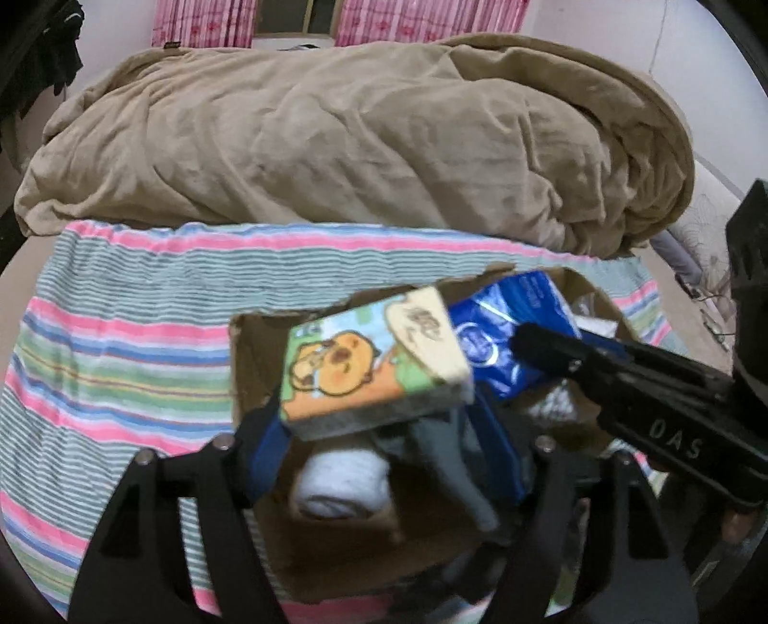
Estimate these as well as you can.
1. Which way should the gripper drift, left or right, to bump into the cardboard box @ <258, 344>?
Left
2. Moving the cardboard box @ <258, 344> which way, right or left, would make it more off-centre in the picture?
Left
